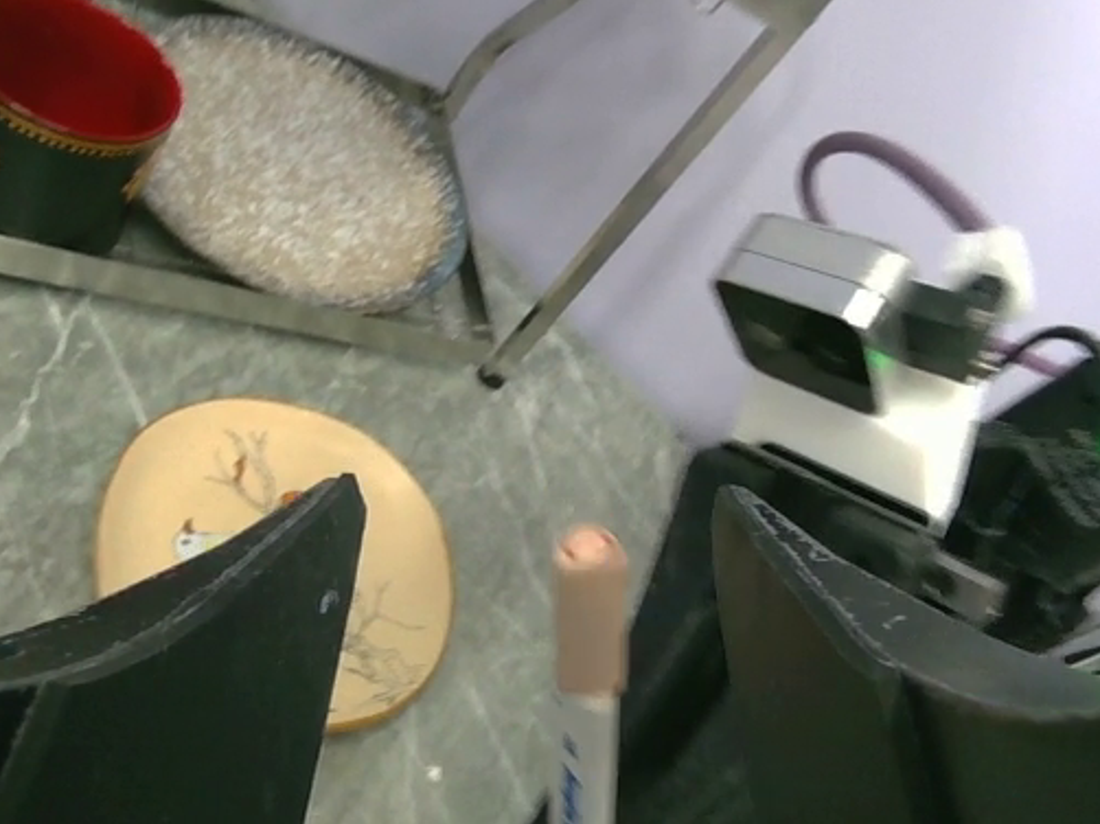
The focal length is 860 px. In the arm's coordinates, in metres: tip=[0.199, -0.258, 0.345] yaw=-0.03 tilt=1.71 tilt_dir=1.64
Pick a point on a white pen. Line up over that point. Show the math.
White pen: pixel (590, 564)
Where the gripper would land: below the picture
Gap right in the picture: about 0.009 m
Gap up in the picture: about -0.011 m, ignoring height (the point only appears above the landing spot because of the viewpoint)
Picture right, in the arm's axes = (cos(yaw), sin(yaw)) = (cos(-0.03), sin(-0.03)) = (1.000, -0.030)
Picture up, in the arm's axes = (-sin(yaw), cos(yaw)) = (0.030, 1.000)
Move = gap right * picture right + gap up * picture up = 0.009 * (1.000, -0.030) + (-0.011) * (0.030, 1.000) = (0.009, -0.011) m
Goal = tip + move = (0.199, -0.258) + (0.009, -0.011) = (0.208, -0.269) m
Length of the move = sqrt(0.009^2 + (-0.011)^2) = 0.014 m
Already lined up (within 0.02 m)? 0.014 < 0.02, so yes
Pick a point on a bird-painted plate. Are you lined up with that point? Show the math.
Bird-painted plate: pixel (215, 465)
Where the gripper would land: below the picture
Gap right in the picture: about -0.029 m
Gap up in the picture: about 0.239 m
Picture right, in the arm's axes = (cos(yaw), sin(yaw)) = (cos(-0.03), sin(-0.03)) = (1.000, -0.030)
Picture up, in the arm's axes = (-sin(yaw), cos(yaw)) = (0.030, 1.000)
Move = gap right * picture right + gap up * picture up = -0.029 * (1.000, -0.030) + 0.239 * (0.030, 1.000) = (-0.022, 0.240) m
Goal = tip + move = (0.199, -0.258) + (-0.022, 0.240) = (0.177, -0.018) m
Length of the move = sqrt((-0.022)^2 + 0.240^2) = 0.241 m
Lined up (within 0.02 m)? 0.241 >= 0.02, so no
